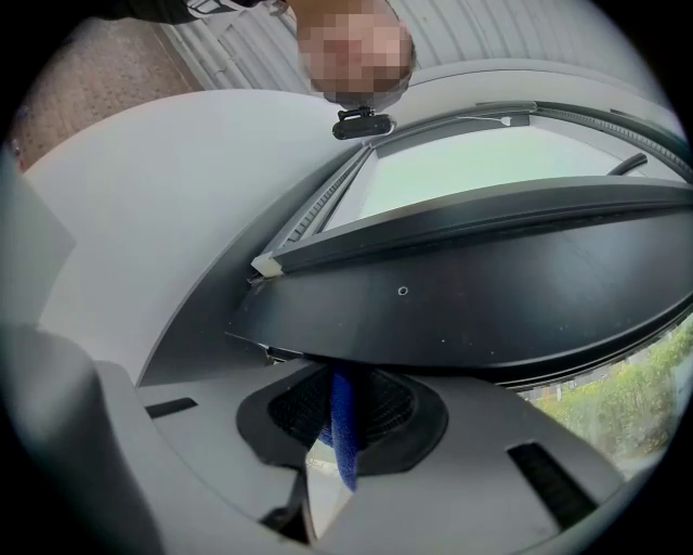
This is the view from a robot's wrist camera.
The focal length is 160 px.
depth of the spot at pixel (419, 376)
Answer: Roughly 0.069 m
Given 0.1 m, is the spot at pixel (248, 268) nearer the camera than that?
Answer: No
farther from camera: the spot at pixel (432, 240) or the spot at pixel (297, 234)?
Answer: The spot at pixel (297, 234)
